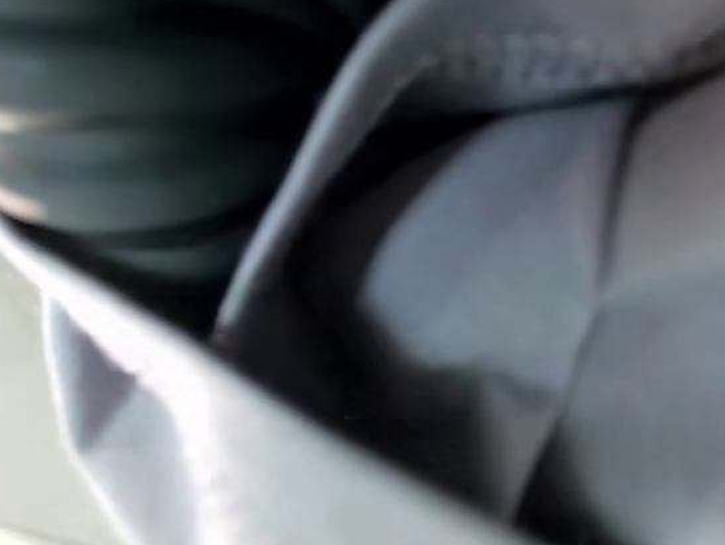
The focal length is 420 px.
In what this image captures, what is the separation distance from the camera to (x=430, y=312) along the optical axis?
6.2 cm

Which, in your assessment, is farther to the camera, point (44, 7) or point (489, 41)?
point (489, 41)

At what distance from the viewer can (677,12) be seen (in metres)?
0.059

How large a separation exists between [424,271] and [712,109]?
4.9cm

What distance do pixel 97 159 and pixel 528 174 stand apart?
0.058 m

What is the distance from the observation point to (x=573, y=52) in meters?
0.063

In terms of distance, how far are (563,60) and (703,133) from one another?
2.3 centimetres

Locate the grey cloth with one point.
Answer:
[598,352]

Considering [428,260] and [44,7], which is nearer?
[44,7]

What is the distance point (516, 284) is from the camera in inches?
2.37

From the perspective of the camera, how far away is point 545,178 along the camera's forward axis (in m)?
0.064

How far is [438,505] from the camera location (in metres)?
0.043

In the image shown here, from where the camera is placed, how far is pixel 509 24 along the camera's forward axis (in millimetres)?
59

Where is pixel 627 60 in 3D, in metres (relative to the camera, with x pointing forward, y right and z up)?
(0.064, 0.040, 0.032)

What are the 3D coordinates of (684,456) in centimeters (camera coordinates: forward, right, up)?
(4.7, 3.7, -2.1)

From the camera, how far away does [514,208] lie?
63 mm

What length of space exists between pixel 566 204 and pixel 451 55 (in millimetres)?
27

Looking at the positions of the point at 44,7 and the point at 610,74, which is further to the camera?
the point at 610,74
